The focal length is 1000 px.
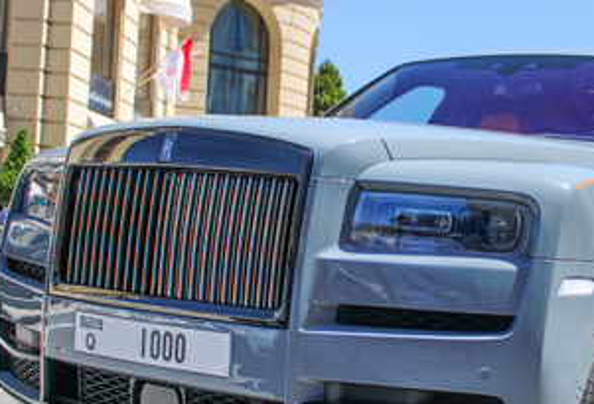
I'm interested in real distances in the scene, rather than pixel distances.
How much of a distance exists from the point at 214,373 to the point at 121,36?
18.6 meters

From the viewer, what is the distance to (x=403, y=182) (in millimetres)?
2516

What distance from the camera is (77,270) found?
9.91ft

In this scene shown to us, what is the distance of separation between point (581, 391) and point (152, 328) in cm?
114

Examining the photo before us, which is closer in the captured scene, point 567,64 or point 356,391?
point 356,391

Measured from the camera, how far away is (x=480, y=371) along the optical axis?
7.64 ft

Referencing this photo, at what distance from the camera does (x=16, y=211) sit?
3539mm

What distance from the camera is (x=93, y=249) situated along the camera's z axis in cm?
298

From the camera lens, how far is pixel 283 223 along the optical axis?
2.57m

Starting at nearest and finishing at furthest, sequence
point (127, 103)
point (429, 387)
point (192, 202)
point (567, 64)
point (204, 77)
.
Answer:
point (429, 387) → point (192, 202) → point (567, 64) → point (127, 103) → point (204, 77)

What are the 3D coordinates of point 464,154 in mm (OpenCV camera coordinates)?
(462, -131, 2725)

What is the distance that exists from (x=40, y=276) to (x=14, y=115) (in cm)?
1476

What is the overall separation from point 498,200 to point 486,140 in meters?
0.41

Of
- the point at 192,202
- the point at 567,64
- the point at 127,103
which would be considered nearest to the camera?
the point at 192,202

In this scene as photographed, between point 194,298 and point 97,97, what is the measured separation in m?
17.6

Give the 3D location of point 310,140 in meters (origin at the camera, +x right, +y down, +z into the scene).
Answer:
(0.04, -0.16, 2.62)

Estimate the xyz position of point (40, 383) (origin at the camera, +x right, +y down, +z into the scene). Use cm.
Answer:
(-76, 55, 308)

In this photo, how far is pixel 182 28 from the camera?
2463 cm

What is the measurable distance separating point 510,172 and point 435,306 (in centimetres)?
43

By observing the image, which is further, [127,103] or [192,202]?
[127,103]

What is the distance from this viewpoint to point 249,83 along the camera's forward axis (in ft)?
86.9

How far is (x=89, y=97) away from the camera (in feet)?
63.3

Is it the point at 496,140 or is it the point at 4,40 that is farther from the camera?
the point at 4,40
